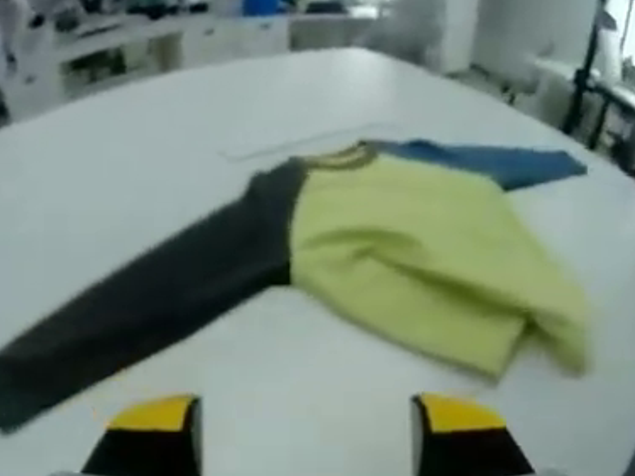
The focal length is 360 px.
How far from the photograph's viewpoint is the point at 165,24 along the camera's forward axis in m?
2.13

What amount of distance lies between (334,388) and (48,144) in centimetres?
67.1

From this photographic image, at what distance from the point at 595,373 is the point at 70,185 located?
676mm

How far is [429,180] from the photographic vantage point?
1.507 ft

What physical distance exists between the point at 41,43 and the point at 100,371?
224.6 centimetres

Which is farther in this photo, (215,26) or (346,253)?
(215,26)

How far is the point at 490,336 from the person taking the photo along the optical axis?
0.899ft

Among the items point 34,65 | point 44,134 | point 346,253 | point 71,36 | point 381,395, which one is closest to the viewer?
point 381,395

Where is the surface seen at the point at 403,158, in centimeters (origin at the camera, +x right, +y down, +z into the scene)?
(12.5, -11.5, 50.2)

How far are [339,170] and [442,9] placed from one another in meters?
4.17

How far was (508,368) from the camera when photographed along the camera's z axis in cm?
25.6

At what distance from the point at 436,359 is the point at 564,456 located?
14.3 cm

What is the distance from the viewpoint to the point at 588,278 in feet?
1.12

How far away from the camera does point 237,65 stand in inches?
35.71

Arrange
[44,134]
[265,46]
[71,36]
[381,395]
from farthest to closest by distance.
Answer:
[71,36], [265,46], [44,134], [381,395]

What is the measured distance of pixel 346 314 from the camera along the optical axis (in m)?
0.29

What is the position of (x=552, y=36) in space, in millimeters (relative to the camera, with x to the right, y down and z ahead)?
(2855, -2434, 3136)

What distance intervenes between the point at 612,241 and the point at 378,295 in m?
0.40

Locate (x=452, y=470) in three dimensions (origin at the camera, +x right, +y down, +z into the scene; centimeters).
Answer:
(3.3, 5.5, 6.9)

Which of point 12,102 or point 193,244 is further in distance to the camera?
point 12,102

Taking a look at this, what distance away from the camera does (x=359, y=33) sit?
2710mm

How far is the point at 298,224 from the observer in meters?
0.37

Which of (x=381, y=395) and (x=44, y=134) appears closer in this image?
(x=381, y=395)
